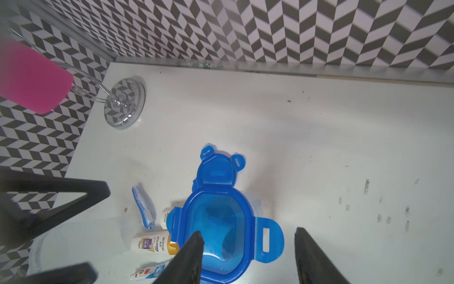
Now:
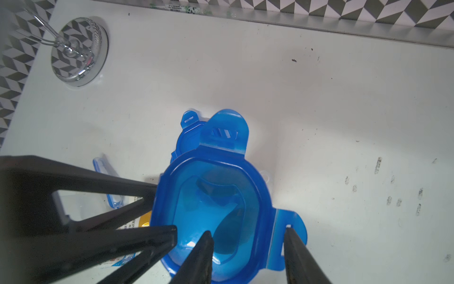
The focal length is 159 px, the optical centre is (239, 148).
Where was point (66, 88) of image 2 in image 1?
[114, 131]
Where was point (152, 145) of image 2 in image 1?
[178, 174]
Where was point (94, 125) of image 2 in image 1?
[133, 159]
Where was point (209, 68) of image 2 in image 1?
[221, 110]
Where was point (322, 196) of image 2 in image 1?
[319, 215]
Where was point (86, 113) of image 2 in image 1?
[128, 149]
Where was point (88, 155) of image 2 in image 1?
[128, 184]
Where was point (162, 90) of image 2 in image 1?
[185, 129]
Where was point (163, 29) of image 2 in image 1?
[186, 82]
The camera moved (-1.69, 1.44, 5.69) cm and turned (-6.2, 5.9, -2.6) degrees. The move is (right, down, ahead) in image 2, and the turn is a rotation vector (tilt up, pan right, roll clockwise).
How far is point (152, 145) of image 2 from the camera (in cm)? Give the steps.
In image 1: (178, 174)
Lens distortion: small
Corrected for the turn = (178, 174) rotated by (6.2, -5.9, 2.6) degrees = (158, 154)
Parallax in y = 154 - 145 = 9 px, too small to triangulate
Depth ~ 29.8 cm
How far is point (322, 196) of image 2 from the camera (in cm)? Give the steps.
In image 1: (319, 215)
Lens distortion: small, but non-square pixels can throw off triangulation
Depth ~ 22.1 cm
